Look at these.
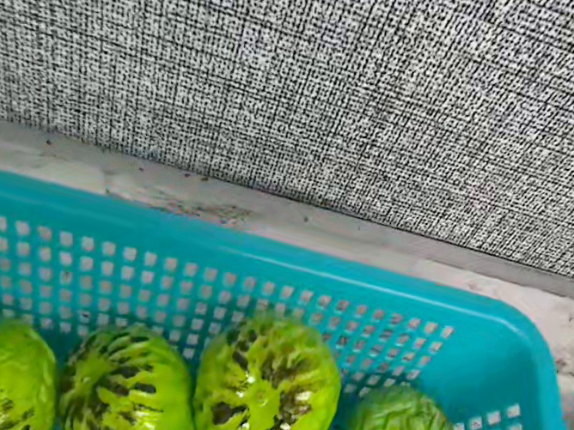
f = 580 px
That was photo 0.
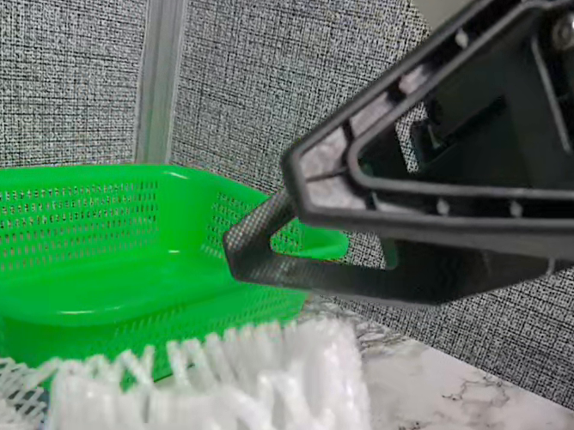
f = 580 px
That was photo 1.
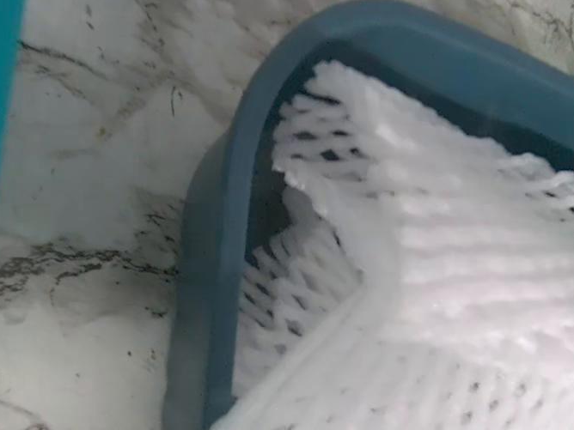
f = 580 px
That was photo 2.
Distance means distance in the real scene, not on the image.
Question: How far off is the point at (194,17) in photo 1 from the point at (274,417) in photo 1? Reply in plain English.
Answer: approx 78.7 cm

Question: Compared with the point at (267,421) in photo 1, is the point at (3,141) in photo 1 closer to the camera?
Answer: Nope.

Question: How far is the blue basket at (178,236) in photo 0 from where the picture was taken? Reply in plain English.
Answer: 28.7 cm from the camera.

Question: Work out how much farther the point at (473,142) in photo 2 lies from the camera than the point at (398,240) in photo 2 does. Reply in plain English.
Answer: My estimate is 4.3 cm.

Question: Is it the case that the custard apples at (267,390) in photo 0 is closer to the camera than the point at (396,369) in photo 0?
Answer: Yep.

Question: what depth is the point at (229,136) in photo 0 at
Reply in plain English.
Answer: It's 44.2 cm away.

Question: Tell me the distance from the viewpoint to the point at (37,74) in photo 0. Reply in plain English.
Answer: About 41.2 cm.

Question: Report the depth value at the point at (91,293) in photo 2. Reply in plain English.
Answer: 16.4 cm.

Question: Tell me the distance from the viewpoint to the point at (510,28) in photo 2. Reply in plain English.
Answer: The camera is 26.8 cm from the point at (510,28) in photo 2.

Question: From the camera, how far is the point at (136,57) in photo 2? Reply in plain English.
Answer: I'd estimate 18.0 cm.

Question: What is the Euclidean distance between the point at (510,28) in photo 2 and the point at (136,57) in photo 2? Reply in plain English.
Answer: The distance is about 16.8 cm.

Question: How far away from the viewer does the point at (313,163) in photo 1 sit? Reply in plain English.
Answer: Approximately 11.8 cm.

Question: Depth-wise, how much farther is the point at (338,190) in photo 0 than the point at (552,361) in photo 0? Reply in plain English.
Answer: Estimated 15.9 cm.

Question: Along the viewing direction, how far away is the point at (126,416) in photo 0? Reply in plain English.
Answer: It's roughly 25.6 cm from the lens.

